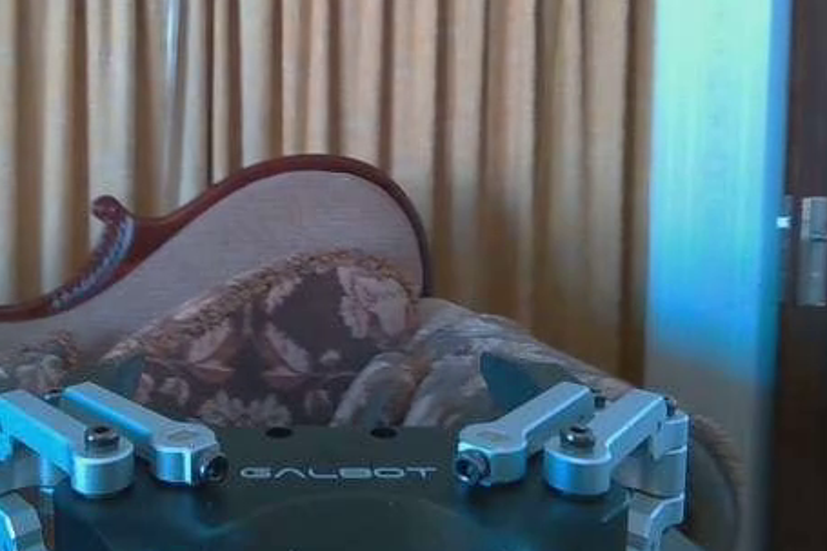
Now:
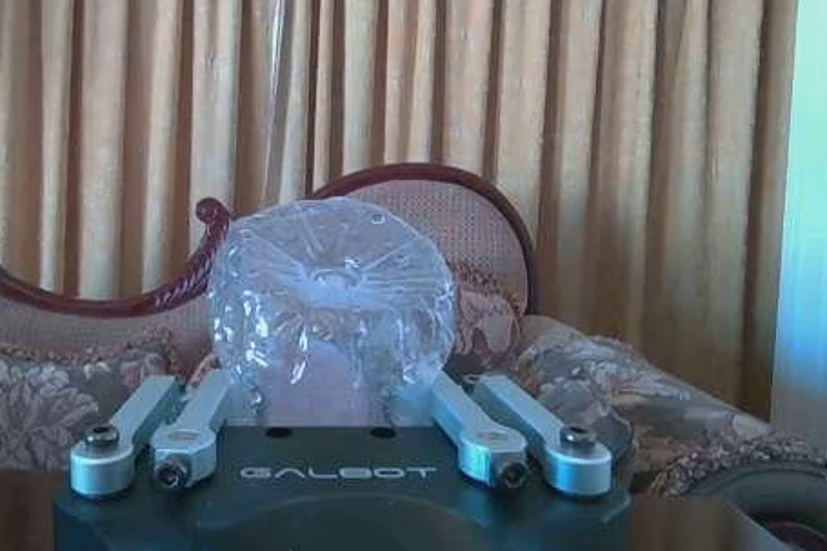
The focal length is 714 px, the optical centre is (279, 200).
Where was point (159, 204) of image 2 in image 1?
[56, 204]
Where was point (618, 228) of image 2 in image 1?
[508, 211]
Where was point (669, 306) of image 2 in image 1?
[556, 283]
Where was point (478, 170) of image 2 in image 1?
[375, 159]
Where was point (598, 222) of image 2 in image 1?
[489, 206]
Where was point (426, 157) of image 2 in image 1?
[324, 148]
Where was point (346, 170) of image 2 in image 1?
[245, 163]
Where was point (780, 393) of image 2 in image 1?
[653, 358]
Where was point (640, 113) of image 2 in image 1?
[524, 101]
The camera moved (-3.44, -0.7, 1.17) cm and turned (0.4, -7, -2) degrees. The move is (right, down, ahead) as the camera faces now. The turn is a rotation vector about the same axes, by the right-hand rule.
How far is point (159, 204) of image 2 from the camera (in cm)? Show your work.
Same point in image 1: (56, 204)
Lens distortion: small
Corrected for the turn = (56, 204) rotated by (-0.4, 7, 2) degrees = (149, 203)
Parallax in x = 149 - 159 = -10 px
Pixels from centre = 149 - 279 = -130 px
Depth = (focal length · move right - pixels from centre · move ahead) / parallax = (714 · (-3.44) - (-130) · 1.17) / (-10) = (-2456.16 - (-152.1)) / (-10) = -2304.06 / (-10) = 230.4 cm
